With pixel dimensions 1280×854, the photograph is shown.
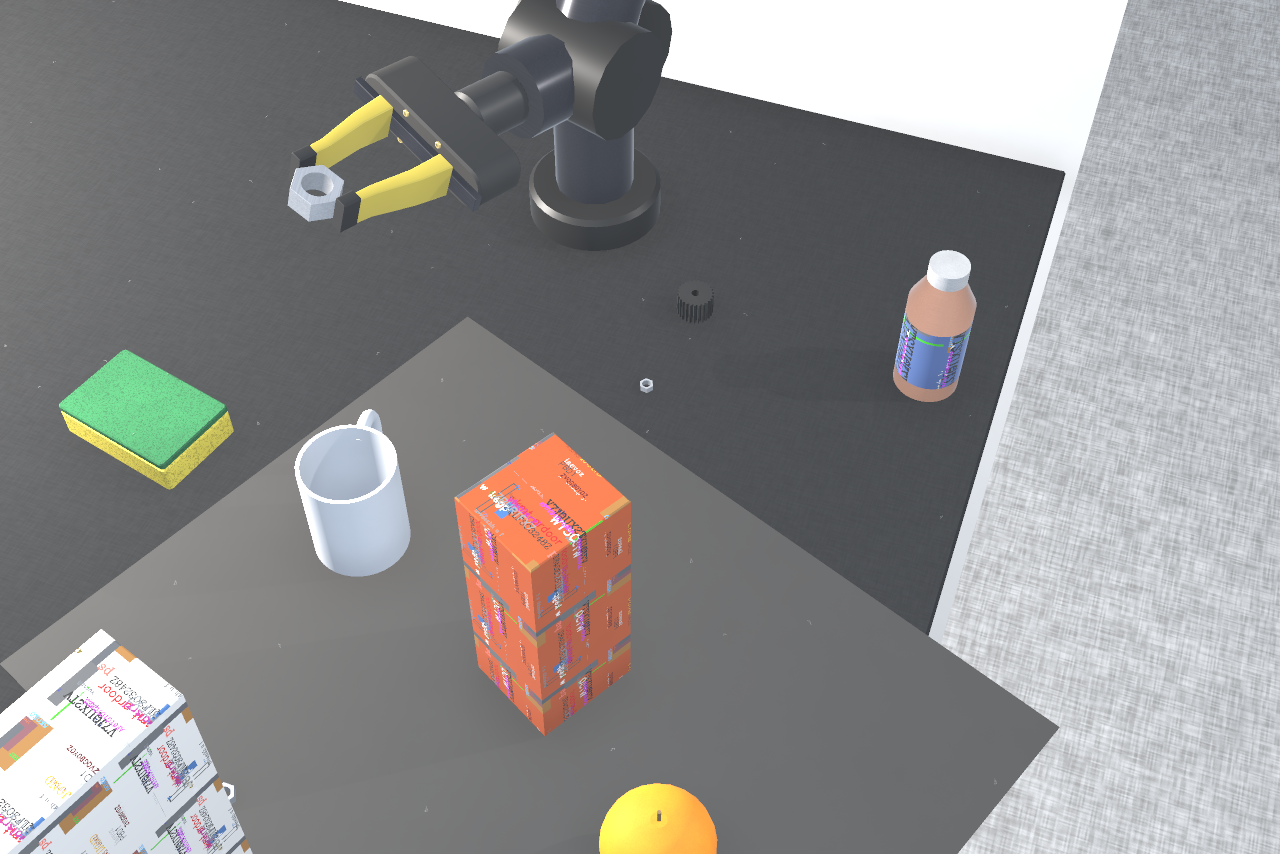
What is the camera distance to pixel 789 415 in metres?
1.18

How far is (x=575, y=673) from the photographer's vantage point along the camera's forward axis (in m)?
0.98

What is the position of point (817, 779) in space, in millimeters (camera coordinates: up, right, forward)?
(-226, 114, 986)

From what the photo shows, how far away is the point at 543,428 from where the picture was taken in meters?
1.17

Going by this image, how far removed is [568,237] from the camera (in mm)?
1287

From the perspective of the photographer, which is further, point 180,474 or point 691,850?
point 180,474

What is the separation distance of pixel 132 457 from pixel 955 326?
61.1 cm

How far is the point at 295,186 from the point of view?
3.299 feet

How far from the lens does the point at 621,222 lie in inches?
50.22

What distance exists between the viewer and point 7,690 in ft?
3.36

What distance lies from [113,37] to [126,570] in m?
0.64

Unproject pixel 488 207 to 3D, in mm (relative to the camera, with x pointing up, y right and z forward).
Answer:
(190, -131, 1333)

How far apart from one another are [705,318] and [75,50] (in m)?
0.69

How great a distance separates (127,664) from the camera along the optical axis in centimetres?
69.4

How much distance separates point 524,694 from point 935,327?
15.97 inches

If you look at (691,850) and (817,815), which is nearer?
(691,850)

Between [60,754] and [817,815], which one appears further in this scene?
[817,815]
